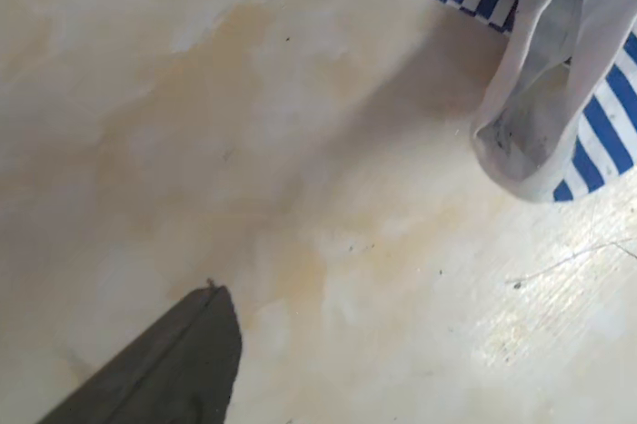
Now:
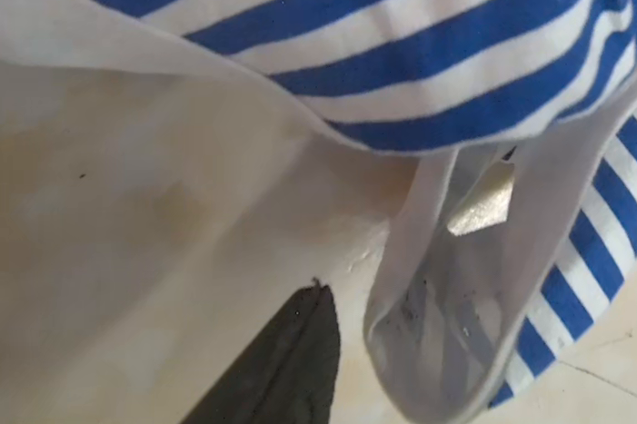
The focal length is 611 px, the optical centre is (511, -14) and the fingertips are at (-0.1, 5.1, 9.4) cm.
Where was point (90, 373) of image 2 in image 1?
[283, 177]
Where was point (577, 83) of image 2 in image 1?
out of view
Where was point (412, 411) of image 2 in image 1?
[499, 180]
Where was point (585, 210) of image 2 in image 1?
[623, 68]
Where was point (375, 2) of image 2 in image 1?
out of view
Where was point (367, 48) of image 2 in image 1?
out of view
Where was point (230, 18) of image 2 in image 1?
out of view
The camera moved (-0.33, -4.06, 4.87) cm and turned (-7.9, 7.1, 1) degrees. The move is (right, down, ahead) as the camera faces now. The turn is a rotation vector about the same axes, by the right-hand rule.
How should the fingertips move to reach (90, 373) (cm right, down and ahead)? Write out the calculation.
Same point in image 1: (283, 177)
Lens distortion: small
Without the rotation = (283, 177) rotated by (7.9, -7.1, -1) degrees = (204, 100)
Parallax in y = 100 − 373 = -273 px
Pixels from centre = 100 − (-14) = 114 px
Depth = (focal length × move down − pixels from centre × move ahead) / parallax = (611 × (-4.06) − 114 × 4.87) / (-273) = (-2480.66 − 555.18) / (-273) = -3035.84 / (-273) = 11.1 cm
Right of the camera ≈ -7.7 cm
Down from the camera ≈ 6.6 cm
Offset = (right, down, depth) − fingertips = (-7.7, 6.6, 11.1) − (-0.1, 5.1, 9.4) = (-7.6, 1.5, 1.7) cm
Would the fingertips close on that exact spot? no
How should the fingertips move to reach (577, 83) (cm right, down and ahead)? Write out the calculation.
Same point in image 1: out of view, so can't triangulate
Depth by eye ≈ 7.8 cm
Right of the camera = (x − centre x) × depth / focal length = (577 − 511) × 7.8 / 611 = 0.8 cm
Down from the camera = (y − centre y) × depth / focal length = (83 − (-14)) × 7.8 / 611 = 1.2 cm
Offset = (right, down, depth) − fingertips = (0.8, 1.2, 7.8) − (-0.1, 5.1, 9.4) = (0.9, -3.9, -1.6) cm
Would the fingertips close on that exact spot? no
